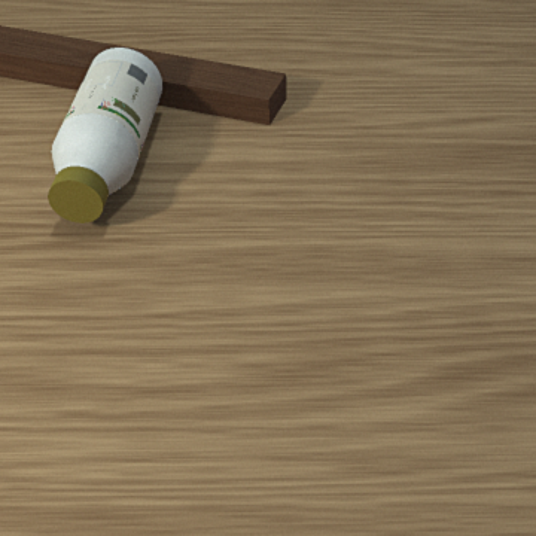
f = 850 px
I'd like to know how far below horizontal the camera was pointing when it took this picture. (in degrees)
43
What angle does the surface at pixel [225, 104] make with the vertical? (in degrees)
0
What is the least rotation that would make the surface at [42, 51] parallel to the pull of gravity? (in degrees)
89
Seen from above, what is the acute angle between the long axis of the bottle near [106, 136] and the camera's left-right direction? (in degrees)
84
